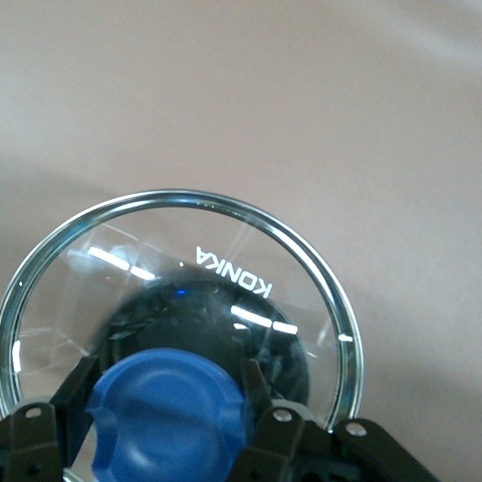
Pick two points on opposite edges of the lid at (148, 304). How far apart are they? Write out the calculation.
Real size ≈ 15.9 cm
Endpoints: (3, 298), (352, 313)
Size in the image = √((352 − 3)² + (313 − 298)²) = 349 px
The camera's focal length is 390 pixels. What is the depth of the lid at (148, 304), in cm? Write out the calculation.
Distance = focal length × real size / size in the image = 390 × 15.9 / 349 = 17.8 cm
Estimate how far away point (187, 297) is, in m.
0.185
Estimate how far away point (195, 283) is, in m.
0.190
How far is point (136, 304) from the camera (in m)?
0.191
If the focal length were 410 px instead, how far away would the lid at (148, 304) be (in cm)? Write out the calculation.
Distance = focal length × real size / size in the image = 410 × 15.9 / 349 = 18.7 cm
